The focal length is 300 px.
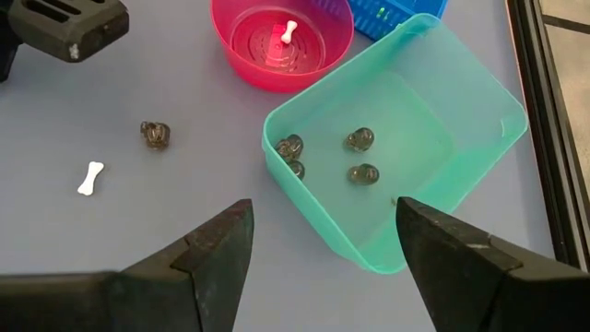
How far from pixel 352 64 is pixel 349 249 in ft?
0.432

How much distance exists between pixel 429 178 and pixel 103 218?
27.0cm

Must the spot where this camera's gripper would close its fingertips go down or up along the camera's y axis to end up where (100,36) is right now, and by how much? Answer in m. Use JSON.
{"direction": "up", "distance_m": 0.094}

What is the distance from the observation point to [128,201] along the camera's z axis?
220mm

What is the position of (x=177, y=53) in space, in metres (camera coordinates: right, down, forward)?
(-0.103, -0.098, 0.262)

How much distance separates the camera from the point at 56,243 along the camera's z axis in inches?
7.99

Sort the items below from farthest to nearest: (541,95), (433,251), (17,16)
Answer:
(541,95) → (17,16) → (433,251)

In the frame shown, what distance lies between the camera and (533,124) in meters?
0.318

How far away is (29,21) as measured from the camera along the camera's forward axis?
0.157 metres

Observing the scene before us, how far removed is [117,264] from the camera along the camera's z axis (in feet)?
0.679

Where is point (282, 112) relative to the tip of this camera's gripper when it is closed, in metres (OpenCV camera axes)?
(-0.018, -0.054, 0.092)

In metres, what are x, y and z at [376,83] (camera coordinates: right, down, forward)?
(0.081, -0.080, 0.293)

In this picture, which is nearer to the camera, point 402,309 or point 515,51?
point 402,309

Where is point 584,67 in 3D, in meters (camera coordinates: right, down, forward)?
(1.524, -0.509, 1.553)

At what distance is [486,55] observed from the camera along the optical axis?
0.336 meters

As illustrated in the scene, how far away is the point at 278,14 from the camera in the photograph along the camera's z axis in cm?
29.1

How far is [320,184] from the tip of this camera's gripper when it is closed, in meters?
0.144

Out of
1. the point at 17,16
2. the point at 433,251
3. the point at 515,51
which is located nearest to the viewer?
the point at 433,251

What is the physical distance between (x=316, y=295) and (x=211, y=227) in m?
0.172

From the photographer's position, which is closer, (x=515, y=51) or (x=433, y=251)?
(x=433, y=251)

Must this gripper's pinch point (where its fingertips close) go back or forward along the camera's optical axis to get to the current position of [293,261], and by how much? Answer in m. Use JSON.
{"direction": "forward", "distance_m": 0.122}

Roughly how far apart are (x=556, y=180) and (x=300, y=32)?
0.950 ft

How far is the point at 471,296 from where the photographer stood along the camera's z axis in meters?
0.066

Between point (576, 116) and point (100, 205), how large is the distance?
1963mm

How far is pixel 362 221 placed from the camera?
251 mm

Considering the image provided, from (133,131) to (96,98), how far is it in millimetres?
41

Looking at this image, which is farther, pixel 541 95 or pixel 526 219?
pixel 541 95
